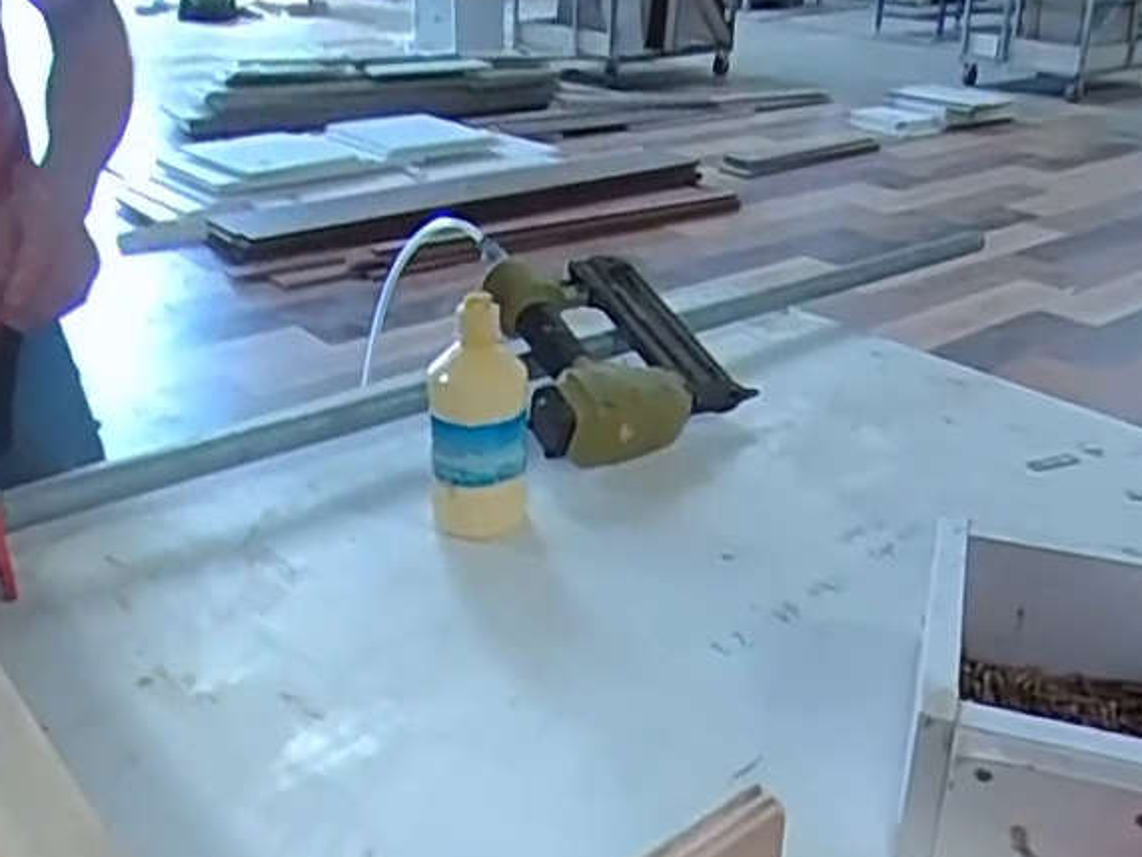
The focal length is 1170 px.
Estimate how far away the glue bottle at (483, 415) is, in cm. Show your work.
Edge pixels: (477, 289), (477, 540)
Physical size: about 18.0 cm
Apparent size = 540 - 289 = 251 px
Distance from the camera = focal length * physical size / apparent size = 1170 * 18.0 / 251 = 83.9 cm
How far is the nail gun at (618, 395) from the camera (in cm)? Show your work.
Edge pixels: (591, 257), (656, 451)
Physical size: about 18.3 cm
Apparent size = sqrt((656 - 591)^2 + (451 - 257)^2) = 205 px
Distance from the camera = focal length * physical size / apparent size = 1170 * 18.3 / 205 = 104.4 cm
